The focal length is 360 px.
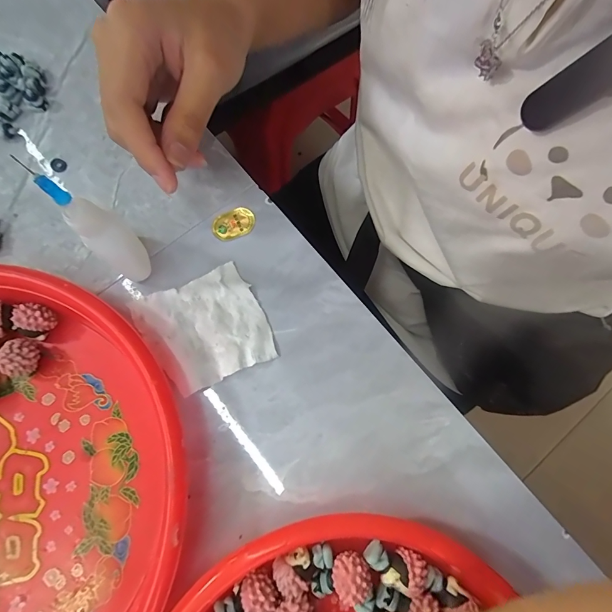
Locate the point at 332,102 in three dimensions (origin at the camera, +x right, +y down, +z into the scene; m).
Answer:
(0.052, -0.395, 0.714)

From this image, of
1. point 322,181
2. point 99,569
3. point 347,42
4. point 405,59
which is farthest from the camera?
point 347,42

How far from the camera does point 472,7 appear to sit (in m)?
0.176

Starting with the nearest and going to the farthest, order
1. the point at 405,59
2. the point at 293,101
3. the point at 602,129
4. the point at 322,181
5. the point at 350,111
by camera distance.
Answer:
the point at 602,129, the point at 405,59, the point at 322,181, the point at 293,101, the point at 350,111

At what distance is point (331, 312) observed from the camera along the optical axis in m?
0.223

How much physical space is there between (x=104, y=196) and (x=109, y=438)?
0.500 ft

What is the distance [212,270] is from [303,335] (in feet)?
0.228

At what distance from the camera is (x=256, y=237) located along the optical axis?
0.238 m

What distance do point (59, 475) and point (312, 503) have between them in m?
0.139

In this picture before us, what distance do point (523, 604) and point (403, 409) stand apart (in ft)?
0.321

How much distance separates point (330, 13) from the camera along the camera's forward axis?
1.008 ft

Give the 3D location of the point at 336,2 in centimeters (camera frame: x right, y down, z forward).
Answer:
(2.5, -24.9, 30.3)

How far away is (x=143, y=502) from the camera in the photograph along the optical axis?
191 mm

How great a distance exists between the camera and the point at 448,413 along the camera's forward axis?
20.8cm

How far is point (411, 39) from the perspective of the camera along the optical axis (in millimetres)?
209

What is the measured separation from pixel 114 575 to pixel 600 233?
0.977 ft

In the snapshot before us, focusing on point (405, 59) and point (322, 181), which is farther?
point (322, 181)

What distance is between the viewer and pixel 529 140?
17.7 centimetres

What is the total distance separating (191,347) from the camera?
21.3 cm

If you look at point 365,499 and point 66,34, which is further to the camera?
point 66,34

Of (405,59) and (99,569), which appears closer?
(99,569)

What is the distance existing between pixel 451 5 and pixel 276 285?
6.69 inches

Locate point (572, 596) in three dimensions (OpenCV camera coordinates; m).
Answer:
(0.085, 0.093, 0.115)
